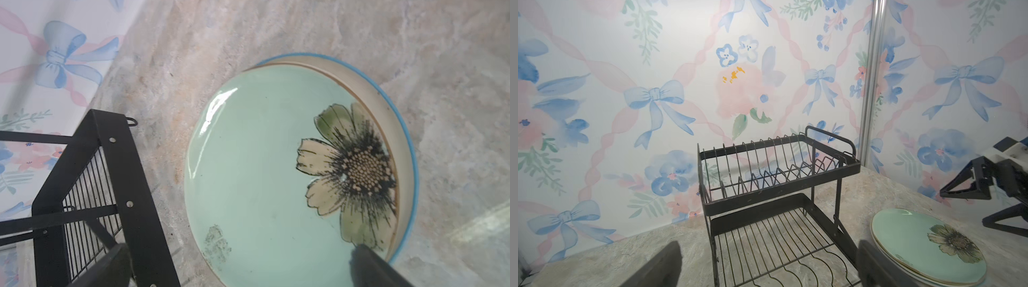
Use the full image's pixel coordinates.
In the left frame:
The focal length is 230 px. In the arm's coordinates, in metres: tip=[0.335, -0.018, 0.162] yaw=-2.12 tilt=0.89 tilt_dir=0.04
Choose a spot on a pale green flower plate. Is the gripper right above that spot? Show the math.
Pale green flower plate: pixel (260, 188)
Where the gripper would land: (318, 219)
Gap right in the picture ~ -0.057 m
Gap up in the picture ~ 0.024 m
Picture right, in the arm's axes = (cos(yaw), sin(yaw)) = (cos(-2.12), sin(-2.12)) = (-0.522, -0.853)
Picture up, in the arm's axes = (-sin(yaw), cos(yaw)) = (0.853, -0.522)
Move = gap right * picture right + gap up * picture up = -0.057 * (-0.522, -0.853) + 0.024 * (0.853, -0.522) = (0.050, 0.036) m
Goal = tip + move = (0.335, -0.018) + (0.050, 0.036) = (0.385, 0.018) m
Length of the move = sqrt(0.050**2 + 0.036**2) = 0.062 m
Lined up (within 0.02 m)? 0.062 >= 0.02, so no
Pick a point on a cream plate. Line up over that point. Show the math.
Cream plate: pixel (386, 122)
Where the gripper would land: (318, 219)
Gap right in the picture ~ 0.058 m
Gap up in the picture ~ 0.067 m
Picture right, in the arm's axes = (cos(yaw), sin(yaw)) = (cos(-2.12), sin(-2.12)) = (-0.522, -0.853)
Picture up, in the arm's axes = (-sin(yaw), cos(yaw)) = (0.853, -0.522)
Move = gap right * picture right + gap up * picture up = 0.058 * (-0.522, -0.853) + 0.067 * (0.853, -0.522) = (0.027, -0.084) m
Goal = tip + move = (0.335, -0.018) + (0.027, -0.084) = (0.362, -0.102) m
Length of the move = sqrt(0.027**2 + (-0.084)**2) = 0.088 m
Lined up to begin with (within 0.02 m)? 0.088 >= 0.02, so no
